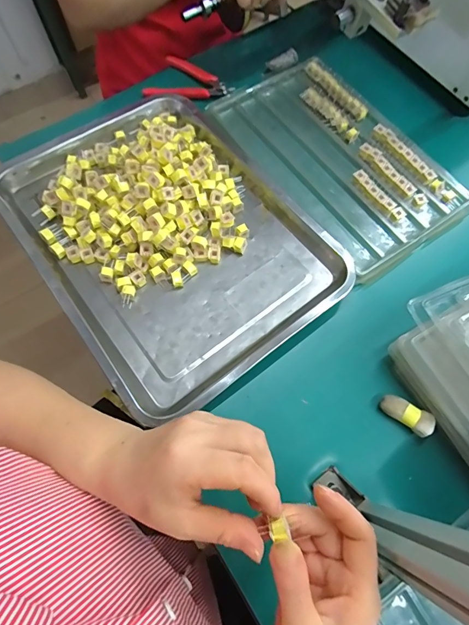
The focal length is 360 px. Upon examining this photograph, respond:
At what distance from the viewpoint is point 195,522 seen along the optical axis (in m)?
0.22

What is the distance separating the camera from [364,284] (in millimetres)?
427

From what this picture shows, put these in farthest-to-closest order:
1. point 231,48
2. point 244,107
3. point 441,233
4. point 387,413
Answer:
point 231,48
point 244,107
point 441,233
point 387,413

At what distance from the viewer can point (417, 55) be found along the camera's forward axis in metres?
0.52

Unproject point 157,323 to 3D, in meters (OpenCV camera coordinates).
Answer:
(-0.085, 0.012, 0.400)

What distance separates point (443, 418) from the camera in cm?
35.0

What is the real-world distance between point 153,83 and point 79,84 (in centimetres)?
125.8

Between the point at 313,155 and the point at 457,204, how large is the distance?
0.645ft

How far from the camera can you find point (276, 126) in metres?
0.52

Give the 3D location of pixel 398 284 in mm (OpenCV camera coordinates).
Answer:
(194, -33, 431)

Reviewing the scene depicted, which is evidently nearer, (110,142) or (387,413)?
(387,413)

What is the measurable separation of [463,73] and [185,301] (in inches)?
18.88

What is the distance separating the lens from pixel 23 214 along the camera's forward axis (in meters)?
0.44

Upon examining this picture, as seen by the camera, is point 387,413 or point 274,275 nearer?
point 387,413

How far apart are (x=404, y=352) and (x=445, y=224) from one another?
0.20 m

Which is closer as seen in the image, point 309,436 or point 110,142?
point 309,436

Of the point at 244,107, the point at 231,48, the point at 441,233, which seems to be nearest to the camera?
the point at 441,233

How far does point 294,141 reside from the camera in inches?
20.16

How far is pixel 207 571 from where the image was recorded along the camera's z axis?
15.76 inches

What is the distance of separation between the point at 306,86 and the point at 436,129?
0.20 meters

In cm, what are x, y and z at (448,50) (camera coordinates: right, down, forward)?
(28.5, -35.0, 48.6)

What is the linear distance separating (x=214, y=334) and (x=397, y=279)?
0.23m

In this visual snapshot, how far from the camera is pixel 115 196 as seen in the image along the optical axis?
0.42 metres
